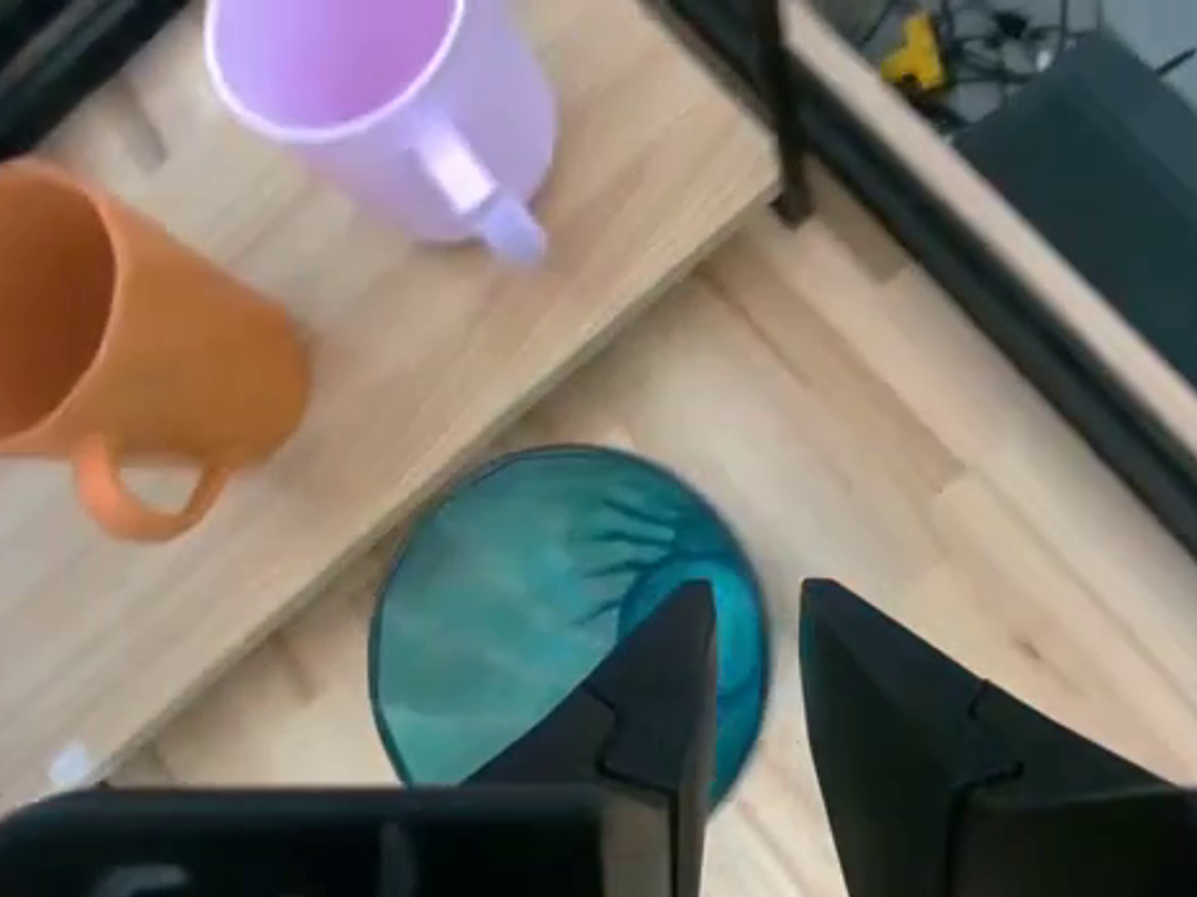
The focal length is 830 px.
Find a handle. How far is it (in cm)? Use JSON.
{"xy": [494, 209], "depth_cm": 24.7}
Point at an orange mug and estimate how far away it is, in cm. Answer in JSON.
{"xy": [55, 373], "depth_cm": 28.9}
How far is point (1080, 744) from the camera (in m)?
0.06
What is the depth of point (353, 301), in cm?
33.8
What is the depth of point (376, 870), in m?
0.03
